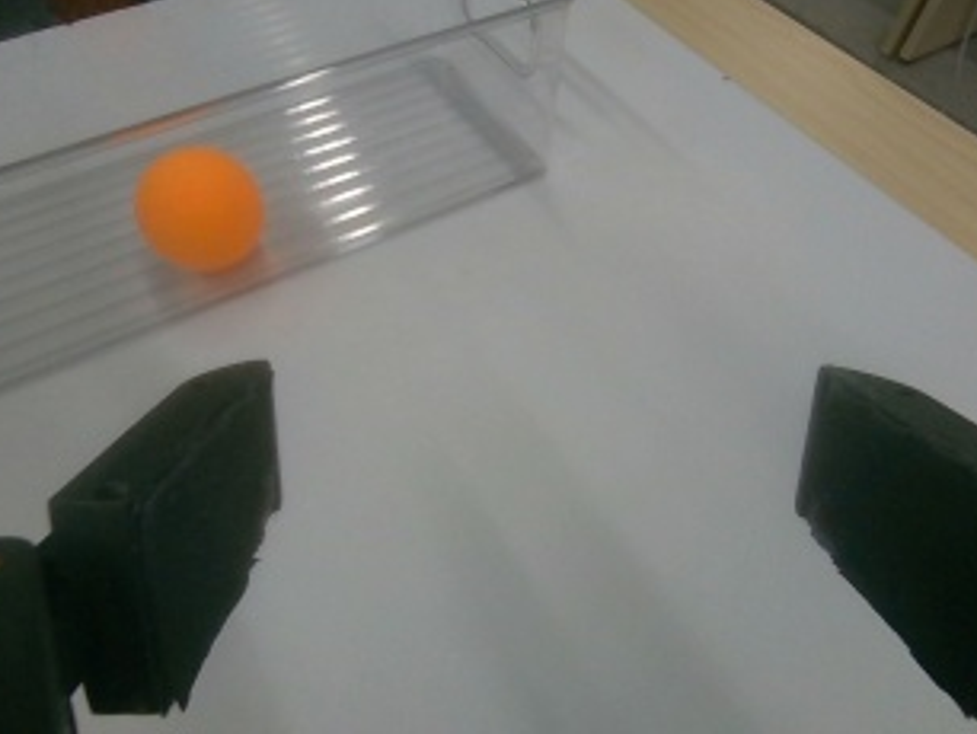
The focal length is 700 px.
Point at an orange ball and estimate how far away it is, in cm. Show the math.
Location: (199, 209)
Edge pixels: (135, 210), (263, 210)
Span in pixels = 263 - 135 = 128 px
True span ~ 4.0 cm
Depth = focal length * true span / span in pixels = 700 * 4.0 / 128 = 21.9 cm
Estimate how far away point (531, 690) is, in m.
0.171
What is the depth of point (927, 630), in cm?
7.5
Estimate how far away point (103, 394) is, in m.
0.217
